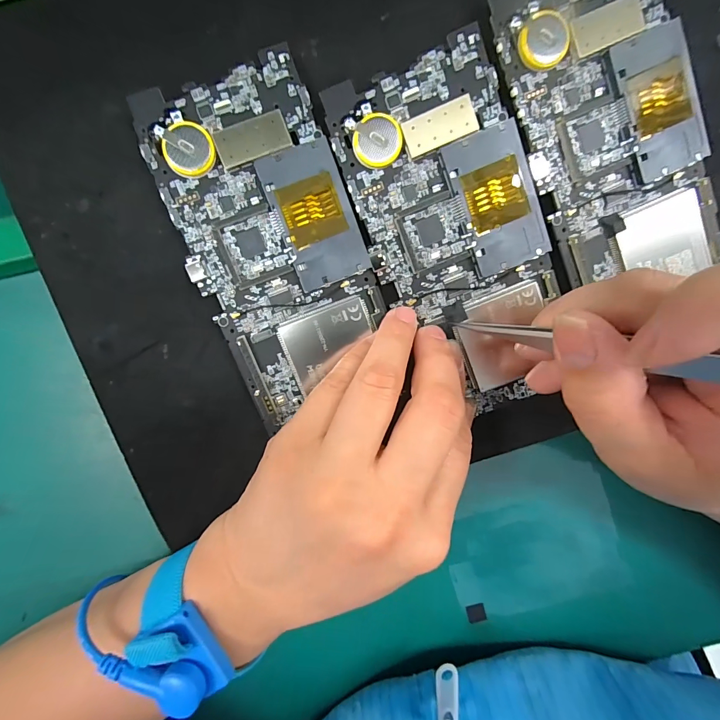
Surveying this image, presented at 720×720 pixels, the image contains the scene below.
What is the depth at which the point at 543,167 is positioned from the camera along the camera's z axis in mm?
159

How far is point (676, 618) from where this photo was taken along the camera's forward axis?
0.680 feet

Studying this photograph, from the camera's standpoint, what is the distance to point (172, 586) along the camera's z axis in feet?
0.471

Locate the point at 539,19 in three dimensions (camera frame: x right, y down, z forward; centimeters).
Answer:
(7.2, -13.7, 14.6)

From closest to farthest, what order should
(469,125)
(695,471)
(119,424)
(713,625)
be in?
(695,471), (469,125), (119,424), (713,625)

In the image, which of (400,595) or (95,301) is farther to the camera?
(400,595)

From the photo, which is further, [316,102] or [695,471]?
[316,102]

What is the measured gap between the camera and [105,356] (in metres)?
0.165

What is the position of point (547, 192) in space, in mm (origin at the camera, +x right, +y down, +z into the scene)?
(83, -74, 162)

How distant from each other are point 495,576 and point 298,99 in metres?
0.262

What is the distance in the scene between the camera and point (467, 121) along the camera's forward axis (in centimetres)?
15.0

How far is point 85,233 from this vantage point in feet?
0.515

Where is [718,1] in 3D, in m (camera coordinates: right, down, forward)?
(0.156, -0.156, 0.158)

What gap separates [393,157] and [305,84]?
47 millimetres

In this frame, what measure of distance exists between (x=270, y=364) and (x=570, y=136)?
6.50 inches

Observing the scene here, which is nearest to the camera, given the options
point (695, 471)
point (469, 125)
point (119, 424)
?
point (695, 471)

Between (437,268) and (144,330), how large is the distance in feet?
0.447

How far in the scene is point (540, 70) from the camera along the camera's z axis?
151 millimetres

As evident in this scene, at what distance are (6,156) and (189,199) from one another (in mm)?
73

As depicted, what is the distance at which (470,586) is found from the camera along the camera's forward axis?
0.683 ft

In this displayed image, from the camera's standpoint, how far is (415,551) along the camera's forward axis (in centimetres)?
12.0

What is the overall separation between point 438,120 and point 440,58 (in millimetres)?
24

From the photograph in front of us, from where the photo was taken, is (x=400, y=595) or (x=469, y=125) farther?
(x=400, y=595)
